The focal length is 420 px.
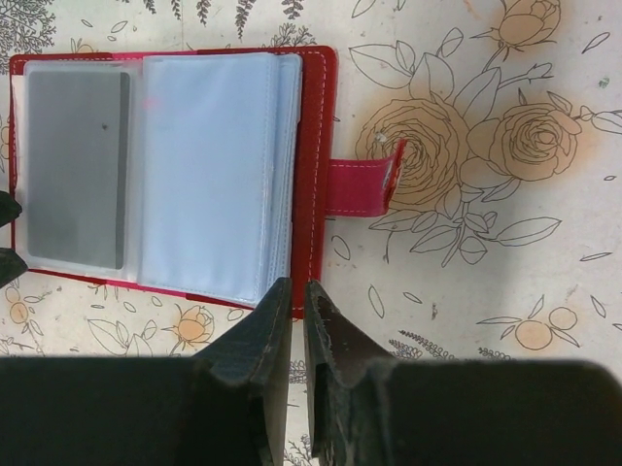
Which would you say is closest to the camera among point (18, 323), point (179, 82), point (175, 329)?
point (179, 82)

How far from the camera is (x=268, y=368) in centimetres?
8.0

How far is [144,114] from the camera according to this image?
0.566 ft

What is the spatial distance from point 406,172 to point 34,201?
0.168m

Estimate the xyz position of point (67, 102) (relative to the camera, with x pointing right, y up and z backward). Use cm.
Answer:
(-10.9, 5.8, -18.3)

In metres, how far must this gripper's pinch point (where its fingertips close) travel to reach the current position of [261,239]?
0.024

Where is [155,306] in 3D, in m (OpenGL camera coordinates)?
(-0.072, -0.034, -0.190)

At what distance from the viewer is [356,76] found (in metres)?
0.158

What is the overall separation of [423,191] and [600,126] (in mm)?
59

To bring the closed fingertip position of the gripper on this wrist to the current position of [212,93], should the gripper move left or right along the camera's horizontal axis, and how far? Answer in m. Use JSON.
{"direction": "left", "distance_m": 0.033}

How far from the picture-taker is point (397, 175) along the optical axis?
15.6 cm

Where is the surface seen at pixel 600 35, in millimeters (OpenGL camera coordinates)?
(92, 63, -136)

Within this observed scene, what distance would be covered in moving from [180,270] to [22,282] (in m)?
0.104

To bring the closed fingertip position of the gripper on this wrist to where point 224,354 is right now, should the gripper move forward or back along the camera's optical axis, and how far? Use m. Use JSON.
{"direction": "back", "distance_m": 0.069}

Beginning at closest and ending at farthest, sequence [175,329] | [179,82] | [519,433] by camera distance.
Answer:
[519,433], [179,82], [175,329]

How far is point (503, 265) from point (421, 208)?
0.035 m

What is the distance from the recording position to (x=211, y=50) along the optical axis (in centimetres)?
17.3

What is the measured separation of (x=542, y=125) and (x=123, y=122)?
0.162 metres

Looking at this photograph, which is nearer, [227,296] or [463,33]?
[463,33]

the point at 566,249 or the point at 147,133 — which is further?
the point at 147,133

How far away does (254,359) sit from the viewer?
3.10 inches

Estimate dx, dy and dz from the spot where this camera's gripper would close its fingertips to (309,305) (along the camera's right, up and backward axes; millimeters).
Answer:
(4, -1, 25)

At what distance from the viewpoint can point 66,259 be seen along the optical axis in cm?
18.9

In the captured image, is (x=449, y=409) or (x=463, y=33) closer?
(x=449, y=409)

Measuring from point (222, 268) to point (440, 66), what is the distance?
11.0 centimetres

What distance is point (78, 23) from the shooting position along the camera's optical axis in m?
0.190

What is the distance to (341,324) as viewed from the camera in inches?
3.98
